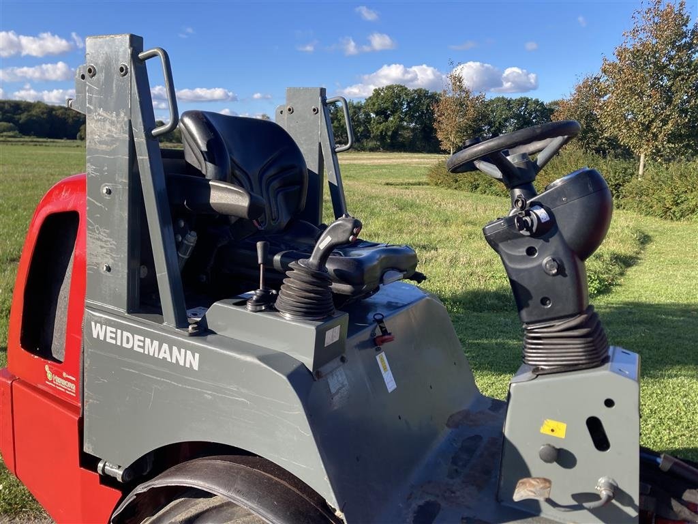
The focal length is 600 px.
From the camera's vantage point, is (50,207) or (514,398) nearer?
(514,398)

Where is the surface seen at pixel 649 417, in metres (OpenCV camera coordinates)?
(2.23, 1.16, 4.49)

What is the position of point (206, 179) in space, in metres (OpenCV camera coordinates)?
(-0.50, -0.29, 2.12)

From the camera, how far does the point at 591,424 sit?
1850 millimetres

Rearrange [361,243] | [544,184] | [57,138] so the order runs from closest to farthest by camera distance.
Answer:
[361,243]
[544,184]
[57,138]

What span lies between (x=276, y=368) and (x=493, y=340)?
4929 mm

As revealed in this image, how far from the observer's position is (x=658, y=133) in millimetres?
20422

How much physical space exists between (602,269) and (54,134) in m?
72.3

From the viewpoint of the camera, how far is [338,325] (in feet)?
6.35

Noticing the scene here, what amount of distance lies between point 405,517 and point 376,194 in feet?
73.8

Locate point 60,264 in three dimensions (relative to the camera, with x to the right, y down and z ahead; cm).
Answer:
(-124, 1, 260)

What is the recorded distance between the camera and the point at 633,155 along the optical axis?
88.8 feet

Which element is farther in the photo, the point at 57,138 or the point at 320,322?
the point at 57,138

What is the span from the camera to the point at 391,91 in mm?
62344

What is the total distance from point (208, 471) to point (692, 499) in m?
1.66

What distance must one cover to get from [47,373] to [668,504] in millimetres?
2430

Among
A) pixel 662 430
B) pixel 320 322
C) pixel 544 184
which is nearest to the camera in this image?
pixel 320 322

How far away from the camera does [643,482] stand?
2.19m

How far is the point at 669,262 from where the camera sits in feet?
37.4

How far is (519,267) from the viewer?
6.50 feet

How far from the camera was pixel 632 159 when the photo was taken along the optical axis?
24.7 m

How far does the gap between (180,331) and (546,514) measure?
4.30 ft

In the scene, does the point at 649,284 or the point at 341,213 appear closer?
the point at 341,213
